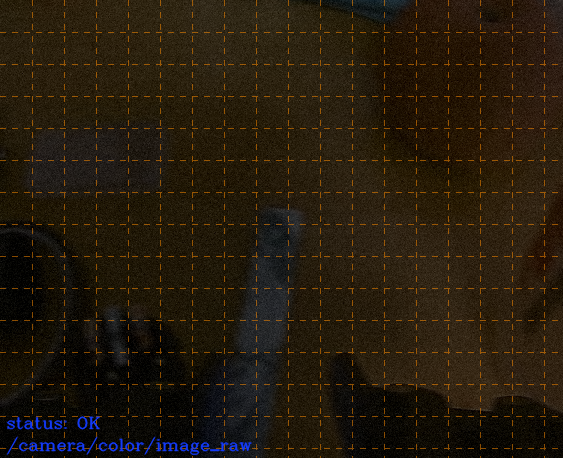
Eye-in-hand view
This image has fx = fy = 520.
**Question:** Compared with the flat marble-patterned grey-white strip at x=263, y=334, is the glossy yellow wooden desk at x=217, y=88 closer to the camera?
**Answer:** No.

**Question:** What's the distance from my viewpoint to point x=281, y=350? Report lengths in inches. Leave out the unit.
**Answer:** 7.0

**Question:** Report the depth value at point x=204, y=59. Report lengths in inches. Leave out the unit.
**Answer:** 10.3

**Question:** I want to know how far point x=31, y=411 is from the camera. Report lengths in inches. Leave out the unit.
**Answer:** 3.4

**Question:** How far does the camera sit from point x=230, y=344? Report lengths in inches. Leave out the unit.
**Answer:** 7.3

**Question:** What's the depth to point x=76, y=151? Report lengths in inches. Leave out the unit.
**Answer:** 9.1

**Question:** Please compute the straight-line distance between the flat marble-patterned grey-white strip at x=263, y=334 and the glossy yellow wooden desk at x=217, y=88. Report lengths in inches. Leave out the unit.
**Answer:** 5.1

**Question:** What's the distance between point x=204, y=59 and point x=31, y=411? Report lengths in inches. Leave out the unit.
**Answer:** 8.5

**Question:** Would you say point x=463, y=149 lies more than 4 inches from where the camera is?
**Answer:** Yes.

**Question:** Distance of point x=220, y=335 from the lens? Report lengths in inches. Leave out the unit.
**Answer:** 7.4

